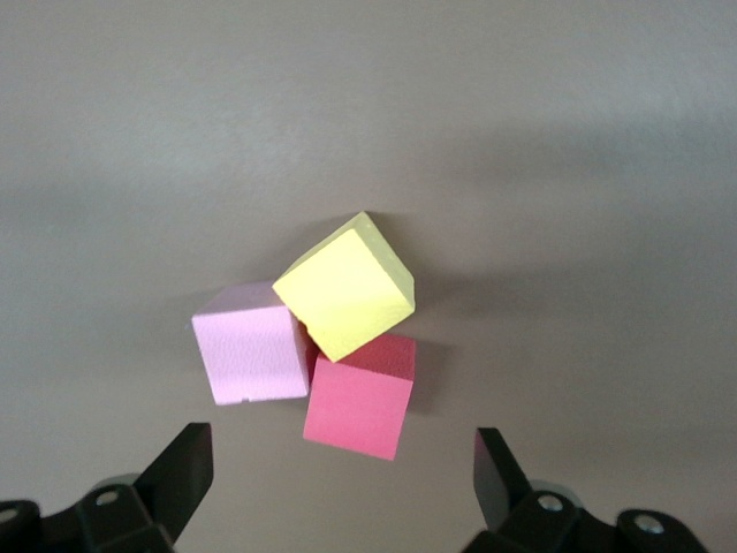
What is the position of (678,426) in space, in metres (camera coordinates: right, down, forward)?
(0.229, 0.109, 0.331)

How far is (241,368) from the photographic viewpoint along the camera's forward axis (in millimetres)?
271

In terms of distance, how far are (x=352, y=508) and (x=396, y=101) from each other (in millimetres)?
319

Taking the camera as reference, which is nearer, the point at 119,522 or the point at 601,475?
the point at 119,522

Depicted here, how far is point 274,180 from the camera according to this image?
0.299 metres

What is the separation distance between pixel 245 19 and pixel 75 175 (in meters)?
0.159

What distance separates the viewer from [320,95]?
0.281 metres

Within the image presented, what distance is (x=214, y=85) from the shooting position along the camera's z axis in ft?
0.932

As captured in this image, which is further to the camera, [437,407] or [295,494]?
[295,494]

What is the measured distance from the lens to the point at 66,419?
1.202ft

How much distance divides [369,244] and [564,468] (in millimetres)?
246

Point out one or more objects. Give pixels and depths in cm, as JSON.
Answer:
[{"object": "red block", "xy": [361, 395], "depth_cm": 27.4}]

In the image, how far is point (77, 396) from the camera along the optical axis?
1.179ft

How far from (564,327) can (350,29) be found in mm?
243

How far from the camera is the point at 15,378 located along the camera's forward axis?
14.10 inches

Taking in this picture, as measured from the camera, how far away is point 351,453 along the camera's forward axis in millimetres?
357

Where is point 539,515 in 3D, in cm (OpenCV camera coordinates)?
(3.8, 5.3, 10.0)

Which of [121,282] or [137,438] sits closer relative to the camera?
[121,282]
